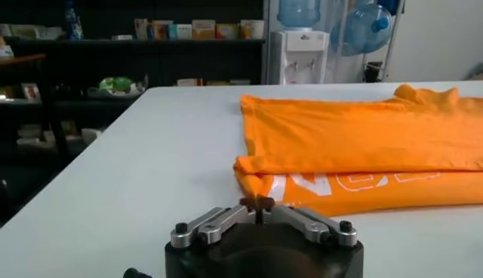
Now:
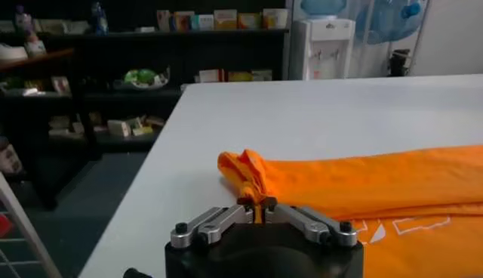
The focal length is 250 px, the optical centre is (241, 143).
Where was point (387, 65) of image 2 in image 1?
[362, 76]
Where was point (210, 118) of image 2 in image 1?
[163, 119]
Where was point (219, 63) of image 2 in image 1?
[198, 73]
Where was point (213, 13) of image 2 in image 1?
[191, 23]
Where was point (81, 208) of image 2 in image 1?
hidden
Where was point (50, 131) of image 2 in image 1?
[18, 140]
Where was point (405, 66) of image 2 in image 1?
[379, 77]
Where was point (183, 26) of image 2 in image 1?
[161, 35]
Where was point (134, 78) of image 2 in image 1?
[110, 86]
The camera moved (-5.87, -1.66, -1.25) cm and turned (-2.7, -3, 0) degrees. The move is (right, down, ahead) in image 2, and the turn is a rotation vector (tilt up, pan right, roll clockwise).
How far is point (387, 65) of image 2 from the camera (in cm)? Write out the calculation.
In image 1: (362, 76)
Lens distortion: small
Without the rotation = (362, 76) rotated by (2.7, 3, 0) degrees = (380, 61)
Disparity in x = 380 - 387 = -7 px, too small to triangulate
Depth by eye ≈ 187.1 cm
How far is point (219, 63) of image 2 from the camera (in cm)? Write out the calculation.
In image 1: (198, 73)
Lens distortion: small
Without the rotation = (198, 73) rotated by (2.7, 3, 0) degrees = (211, 61)
Disparity in x = 211 - 219 = -8 px, too small to triangulate
Depth by eye ≈ 180.3 cm
